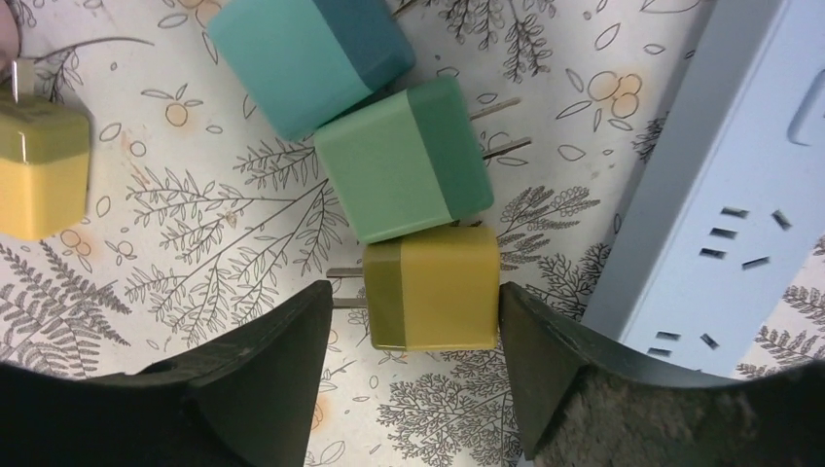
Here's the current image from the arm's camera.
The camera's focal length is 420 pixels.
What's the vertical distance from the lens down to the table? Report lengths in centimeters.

14.7 cm

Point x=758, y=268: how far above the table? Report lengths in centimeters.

2.9 cm

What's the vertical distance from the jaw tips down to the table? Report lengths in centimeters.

1.7 cm

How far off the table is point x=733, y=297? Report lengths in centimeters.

2.9 cm

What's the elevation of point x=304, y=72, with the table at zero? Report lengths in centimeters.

2.6 cm

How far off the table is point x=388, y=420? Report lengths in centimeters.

0.0 cm

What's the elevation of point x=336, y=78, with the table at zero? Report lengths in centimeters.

2.7 cm

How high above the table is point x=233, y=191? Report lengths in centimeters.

0.0 cm

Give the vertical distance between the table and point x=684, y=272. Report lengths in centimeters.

3.2 cm

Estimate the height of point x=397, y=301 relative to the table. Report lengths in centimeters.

3.2 cm

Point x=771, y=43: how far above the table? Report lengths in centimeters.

3.2 cm

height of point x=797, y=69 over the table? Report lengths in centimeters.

3.1 cm

